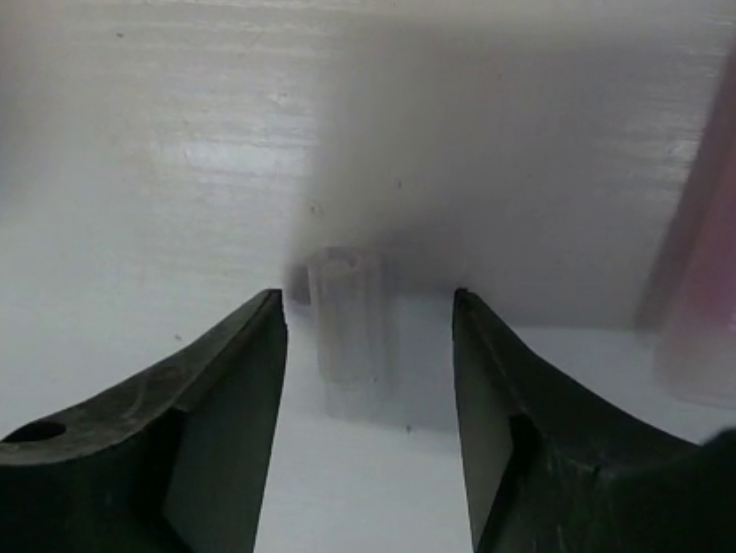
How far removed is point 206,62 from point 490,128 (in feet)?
0.177

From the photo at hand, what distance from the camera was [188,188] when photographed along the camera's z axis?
0.145 meters

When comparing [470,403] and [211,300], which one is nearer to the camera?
[470,403]

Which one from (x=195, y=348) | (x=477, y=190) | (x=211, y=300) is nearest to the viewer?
(x=195, y=348)

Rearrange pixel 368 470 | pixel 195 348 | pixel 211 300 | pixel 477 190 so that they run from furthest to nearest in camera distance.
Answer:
1. pixel 368 470
2. pixel 211 300
3. pixel 477 190
4. pixel 195 348

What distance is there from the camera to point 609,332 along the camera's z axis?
0.475 ft

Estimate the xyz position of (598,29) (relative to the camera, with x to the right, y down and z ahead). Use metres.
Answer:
(0.038, -0.041, 0.112)

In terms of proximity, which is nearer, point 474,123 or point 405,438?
point 474,123

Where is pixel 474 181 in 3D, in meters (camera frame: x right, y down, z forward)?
(0.020, -0.018, 0.131)

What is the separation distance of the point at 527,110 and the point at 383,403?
0.260 feet

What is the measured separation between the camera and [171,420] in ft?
0.273

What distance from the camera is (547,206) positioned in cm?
13.2

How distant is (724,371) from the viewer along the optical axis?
0.446ft

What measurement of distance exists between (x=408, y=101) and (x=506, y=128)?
0.73 inches

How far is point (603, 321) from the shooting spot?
144 millimetres

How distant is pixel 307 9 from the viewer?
0.390 feet

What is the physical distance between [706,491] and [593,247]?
104 mm

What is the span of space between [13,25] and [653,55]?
11.8 centimetres

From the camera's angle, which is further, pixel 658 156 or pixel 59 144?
pixel 59 144

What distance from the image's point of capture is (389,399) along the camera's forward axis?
167 millimetres

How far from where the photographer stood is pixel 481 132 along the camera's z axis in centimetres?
12.6

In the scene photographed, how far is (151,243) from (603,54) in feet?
0.331

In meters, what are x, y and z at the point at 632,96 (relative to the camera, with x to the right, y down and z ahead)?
(0.046, -0.031, 0.117)
